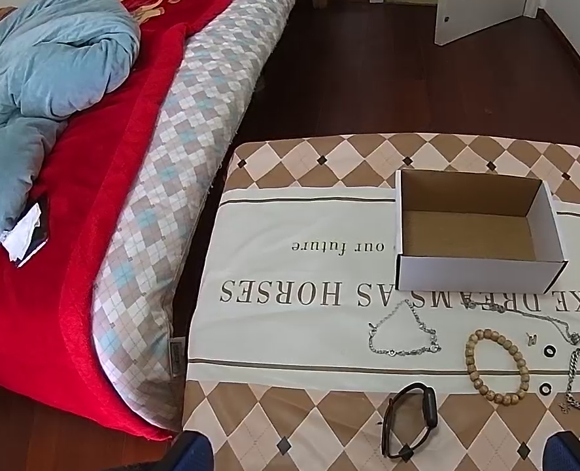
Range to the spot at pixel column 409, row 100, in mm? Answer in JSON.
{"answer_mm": 1364}
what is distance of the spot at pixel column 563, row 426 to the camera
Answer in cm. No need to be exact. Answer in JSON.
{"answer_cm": 30}
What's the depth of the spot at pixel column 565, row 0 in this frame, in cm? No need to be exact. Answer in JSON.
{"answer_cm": 143}
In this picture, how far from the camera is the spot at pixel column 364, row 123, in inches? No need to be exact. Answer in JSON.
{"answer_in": 52}
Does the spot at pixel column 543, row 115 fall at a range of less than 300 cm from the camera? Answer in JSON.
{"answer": true}
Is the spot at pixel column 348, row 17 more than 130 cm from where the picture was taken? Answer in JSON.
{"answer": true}
